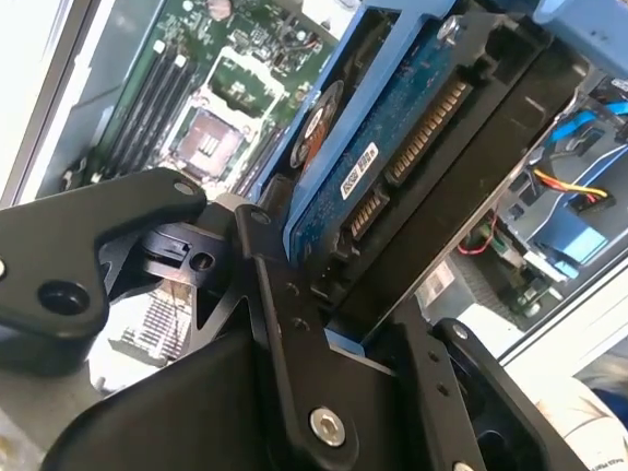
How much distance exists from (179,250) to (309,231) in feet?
0.112

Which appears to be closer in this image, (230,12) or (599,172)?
(599,172)

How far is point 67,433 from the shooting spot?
0.176 ft

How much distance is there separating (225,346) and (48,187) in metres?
0.364

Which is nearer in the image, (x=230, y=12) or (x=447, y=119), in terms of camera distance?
(x=447, y=119)

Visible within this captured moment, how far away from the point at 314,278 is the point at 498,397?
5.1 cm

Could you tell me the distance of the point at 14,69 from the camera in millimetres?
414

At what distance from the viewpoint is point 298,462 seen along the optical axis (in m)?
0.058

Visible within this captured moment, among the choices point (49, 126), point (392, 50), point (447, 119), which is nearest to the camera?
point (447, 119)

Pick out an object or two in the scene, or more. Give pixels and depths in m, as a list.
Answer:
- disk (391, 159): 0.093 m

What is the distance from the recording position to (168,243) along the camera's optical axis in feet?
0.321

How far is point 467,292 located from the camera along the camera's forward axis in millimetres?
370

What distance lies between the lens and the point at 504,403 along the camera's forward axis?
0.320 ft

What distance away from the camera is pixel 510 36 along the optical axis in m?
0.079

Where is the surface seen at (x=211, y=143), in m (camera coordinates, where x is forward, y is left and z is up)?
(0.430, 0.103, 0.092)

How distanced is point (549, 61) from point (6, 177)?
32.9 centimetres

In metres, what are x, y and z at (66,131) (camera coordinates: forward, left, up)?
(0.325, 0.190, 0.080)

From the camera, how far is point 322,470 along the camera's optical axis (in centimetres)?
5.8
